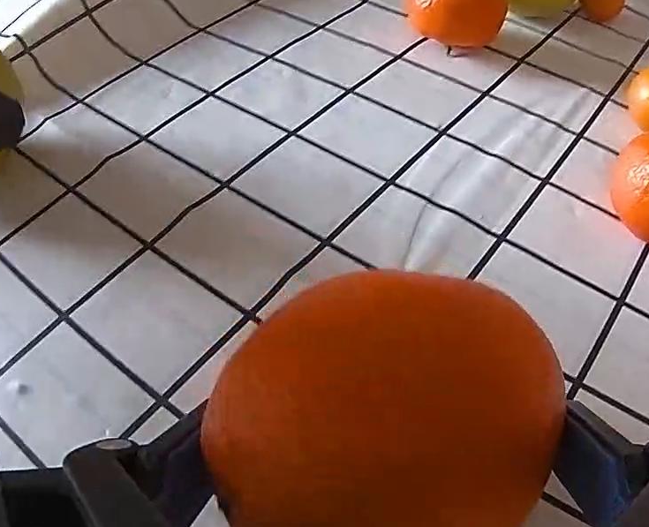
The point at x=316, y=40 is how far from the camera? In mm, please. 312 millimeters
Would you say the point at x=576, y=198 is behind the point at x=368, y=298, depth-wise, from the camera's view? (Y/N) Y
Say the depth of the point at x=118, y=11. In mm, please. 309 millimeters
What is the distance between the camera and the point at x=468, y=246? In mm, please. 221 millimeters
